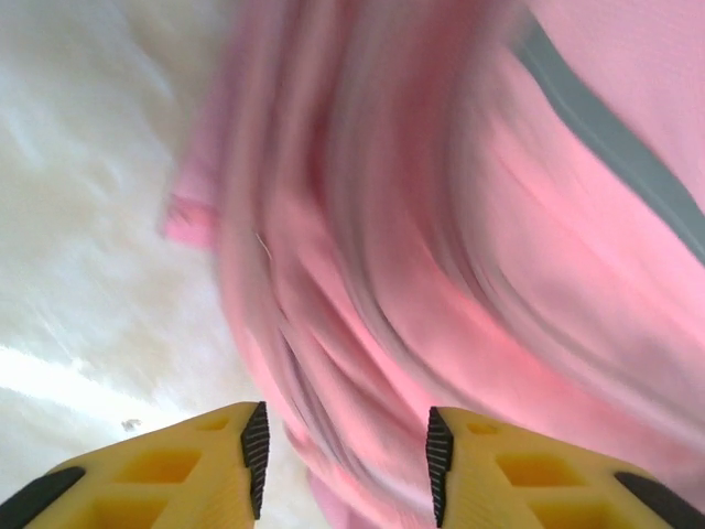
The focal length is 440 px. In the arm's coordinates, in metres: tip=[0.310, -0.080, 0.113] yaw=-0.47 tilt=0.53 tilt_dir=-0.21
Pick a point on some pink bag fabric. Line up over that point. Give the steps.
Pink bag fabric: pixel (438, 226)
Where the gripper would land: (226, 282)
Gap right in the image ~ 0.083 m
Gap up in the image ~ 0.021 m
Image right, in the arm's axes = (cos(yaw), sin(yaw)) = (cos(-0.47), sin(-0.47)) = (0.892, -0.453)
Image up, in the arm's axes = (-sin(yaw), cos(yaw)) = (0.453, 0.892)
Move = gap right * image right + gap up * image up = 0.083 * (0.892, -0.453) + 0.021 * (0.453, 0.892) = (0.084, -0.019) m
Target = tip + move = (0.310, -0.080) + (0.084, -0.019) = (0.394, -0.099) m
Length of the move = sqrt(0.084**2 + (-0.019)**2) = 0.086 m
Lined up to begin with (within 0.02 m)? 0.086 >= 0.02, so no
